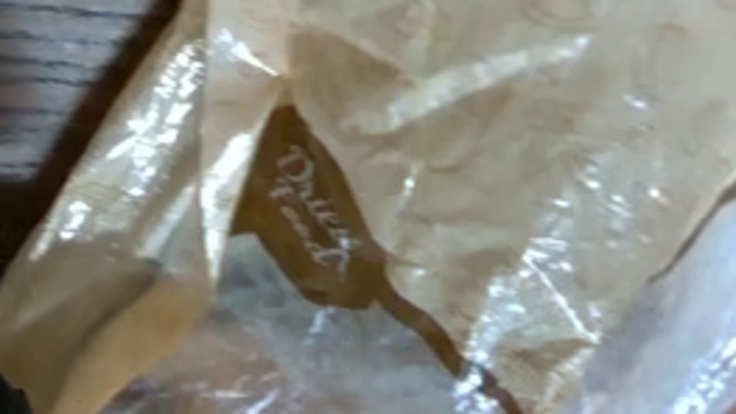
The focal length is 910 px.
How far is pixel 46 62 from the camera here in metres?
0.103

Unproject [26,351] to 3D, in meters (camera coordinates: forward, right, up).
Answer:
(0.123, -0.044, -0.018)

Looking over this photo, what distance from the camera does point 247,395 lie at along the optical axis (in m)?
0.137

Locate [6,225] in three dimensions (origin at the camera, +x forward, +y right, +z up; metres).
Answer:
(0.120, -0.046, -0.002)

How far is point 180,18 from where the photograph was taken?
0.335 feet

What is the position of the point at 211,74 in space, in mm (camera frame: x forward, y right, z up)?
(104, -18, 15)

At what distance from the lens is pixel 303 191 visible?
0.115 meters

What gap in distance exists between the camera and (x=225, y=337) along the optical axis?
0.129 meters

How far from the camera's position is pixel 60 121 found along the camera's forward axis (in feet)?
0.360

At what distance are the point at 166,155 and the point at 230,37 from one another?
1.8 centimetres

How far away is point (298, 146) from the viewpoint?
0.364ft

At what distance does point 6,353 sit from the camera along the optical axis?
4.86 inches

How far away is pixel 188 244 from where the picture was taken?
0.386ft
